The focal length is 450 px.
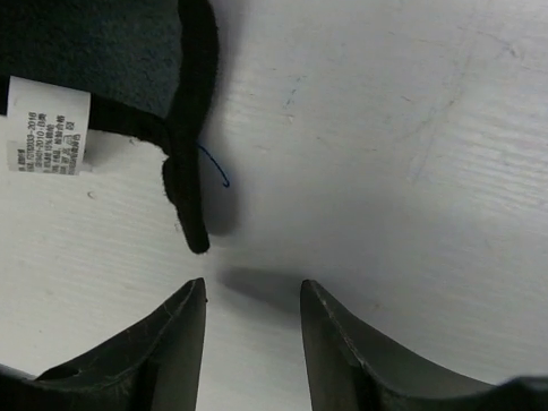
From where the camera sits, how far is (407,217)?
13.2 cm

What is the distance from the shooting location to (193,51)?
0.399ft

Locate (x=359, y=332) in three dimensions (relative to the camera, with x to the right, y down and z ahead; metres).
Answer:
(0.019, 0.028, 0.096)

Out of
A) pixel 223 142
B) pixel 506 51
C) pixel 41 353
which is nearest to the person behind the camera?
pixel 506 51

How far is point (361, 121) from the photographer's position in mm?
123

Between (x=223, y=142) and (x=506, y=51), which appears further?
(x=223, y=142)

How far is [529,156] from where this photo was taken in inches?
4.62

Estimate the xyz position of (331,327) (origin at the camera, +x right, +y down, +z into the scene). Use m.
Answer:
(0.013, 0.027, 0.098)

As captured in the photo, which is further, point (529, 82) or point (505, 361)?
point (505, 361)

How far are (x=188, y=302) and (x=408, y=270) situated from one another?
6.8 cm

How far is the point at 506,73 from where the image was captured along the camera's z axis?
0.111 m

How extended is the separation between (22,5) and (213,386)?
0.488ft

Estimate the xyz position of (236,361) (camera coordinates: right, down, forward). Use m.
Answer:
(-0.015, 0.062, 0.171)

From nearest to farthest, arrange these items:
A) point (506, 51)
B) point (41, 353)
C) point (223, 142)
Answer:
point (506, 51)
point (223, 142)
point (41, 353)

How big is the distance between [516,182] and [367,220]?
41 millimetres

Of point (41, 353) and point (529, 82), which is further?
point (41, 353)

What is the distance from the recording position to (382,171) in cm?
12.8

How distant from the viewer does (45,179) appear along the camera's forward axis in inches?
6.15

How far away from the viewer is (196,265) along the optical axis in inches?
6.17

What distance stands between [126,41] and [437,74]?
0.271ft

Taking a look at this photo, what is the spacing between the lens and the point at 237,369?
17.3cm

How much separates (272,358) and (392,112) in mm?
100

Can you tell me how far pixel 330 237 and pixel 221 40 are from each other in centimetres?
6.5
